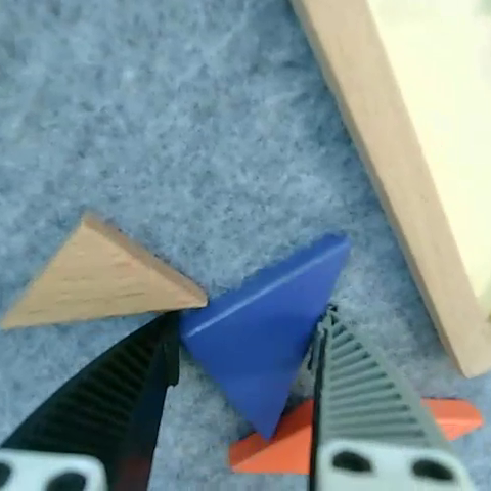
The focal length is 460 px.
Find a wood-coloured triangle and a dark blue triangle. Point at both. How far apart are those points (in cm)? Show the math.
Wood-coloured triangle: at (98, 278), depth ≈ 10.0 cm
Dark blue triangle: at (263, 327), depth ≈ 11.2 cm
Difference in the image plane ≈ 3.9 cm
Depth difference = 11.2 − 10.0 = 1.2 cm
Straight-line distance = √(difference in the image plane² + depth difference²) = √(3.9² + 1.2²) = 4.1 cm
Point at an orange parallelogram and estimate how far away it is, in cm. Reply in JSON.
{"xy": [294, 450], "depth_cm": 13.2}
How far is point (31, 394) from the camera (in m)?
0.125
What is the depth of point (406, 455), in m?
0.074
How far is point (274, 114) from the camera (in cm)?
9.5
